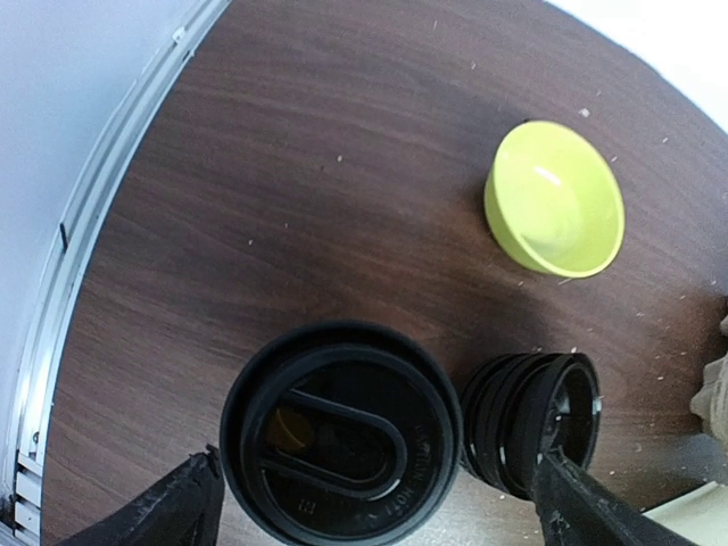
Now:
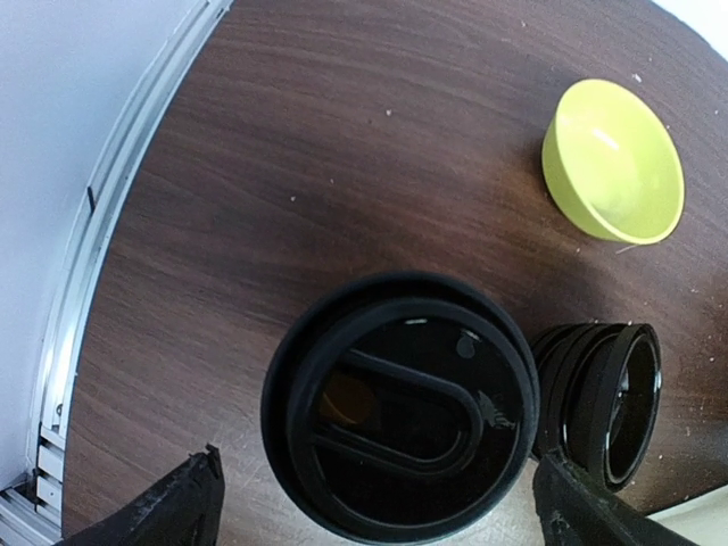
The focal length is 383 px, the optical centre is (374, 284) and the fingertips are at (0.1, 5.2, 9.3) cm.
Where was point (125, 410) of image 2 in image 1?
[100, 438]
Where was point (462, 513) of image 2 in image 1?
[395, 525]
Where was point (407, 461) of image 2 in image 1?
[343, 481]
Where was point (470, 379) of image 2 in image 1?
[394, 413]
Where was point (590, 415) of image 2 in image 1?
[522, 439]
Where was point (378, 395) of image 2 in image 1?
[315, 426]
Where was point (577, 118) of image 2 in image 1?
[519, 159]
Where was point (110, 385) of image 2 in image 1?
[85, 414]
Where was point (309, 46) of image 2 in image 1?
[268, 93]
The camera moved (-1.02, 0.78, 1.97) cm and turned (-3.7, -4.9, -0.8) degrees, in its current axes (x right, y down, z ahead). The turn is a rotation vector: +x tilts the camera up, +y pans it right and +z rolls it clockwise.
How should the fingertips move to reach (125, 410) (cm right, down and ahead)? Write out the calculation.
Match in image 1: (100, 438)
Lens distortion: too large to triangulate
Estimated depth ≈ 19.9 cm
Right of the camera ≈ -15.8 cm
Down from the camera ≈ 8.0 cm
From the fingertips = (right, down, depth) − fingertips = (-15.8, 8.0, 19.9) − (0.1, 5.2, 9.3) = (-15.9, 2.8, 10.6) cm
Would closing now pinch that exact spot? no
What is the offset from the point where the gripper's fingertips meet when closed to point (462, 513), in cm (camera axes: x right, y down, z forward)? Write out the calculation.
Match in image 1: (395, 525)
Lens distortion: too large to triangulate
Estimated depth ≈ 10.2 cm
Right of the camera ≈ 2.7 cm
Down from the camera ≈ 7.1 cm
From the fingertips = (right, down, depth) − fingertips = (2.7, 7.1, 10.2) − (0.1, 5.2, 9.3) = (2.6, 1.9, 0.9) cm
Would closing now pinch that exact spot? no
